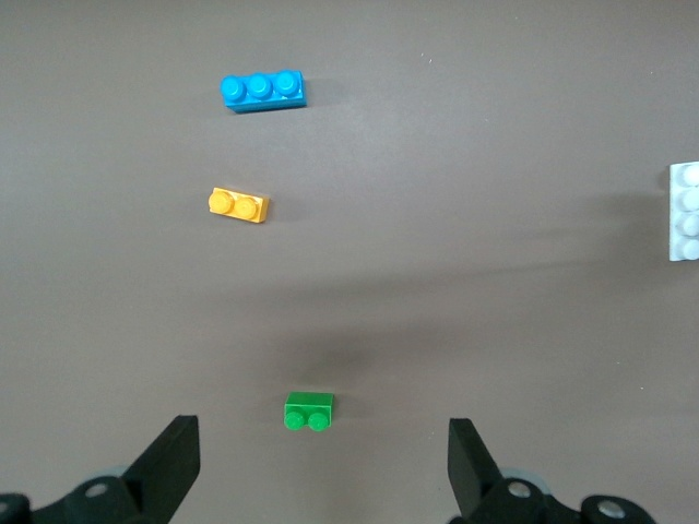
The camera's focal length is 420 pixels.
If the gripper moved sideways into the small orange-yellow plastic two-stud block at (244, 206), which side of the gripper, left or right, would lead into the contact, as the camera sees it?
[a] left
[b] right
a
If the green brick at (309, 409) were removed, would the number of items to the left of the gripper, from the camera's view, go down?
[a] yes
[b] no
a
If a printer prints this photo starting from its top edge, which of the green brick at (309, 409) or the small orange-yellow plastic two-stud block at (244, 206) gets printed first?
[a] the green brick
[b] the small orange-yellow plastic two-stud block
b
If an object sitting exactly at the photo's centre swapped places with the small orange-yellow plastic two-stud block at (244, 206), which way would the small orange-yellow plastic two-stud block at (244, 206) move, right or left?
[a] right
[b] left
a
